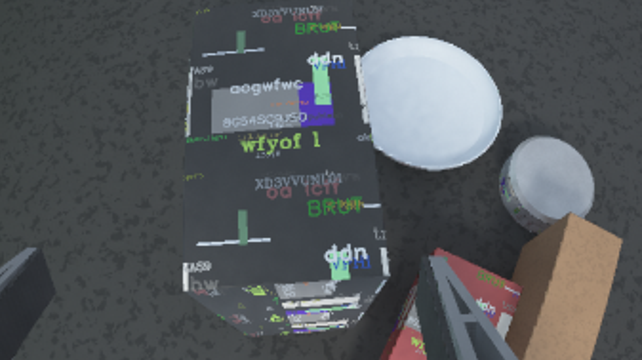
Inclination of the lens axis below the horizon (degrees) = 66
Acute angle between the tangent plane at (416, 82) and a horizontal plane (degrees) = 0
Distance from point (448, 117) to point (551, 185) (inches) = 5
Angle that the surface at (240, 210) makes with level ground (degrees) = 0
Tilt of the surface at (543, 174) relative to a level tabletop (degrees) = 0
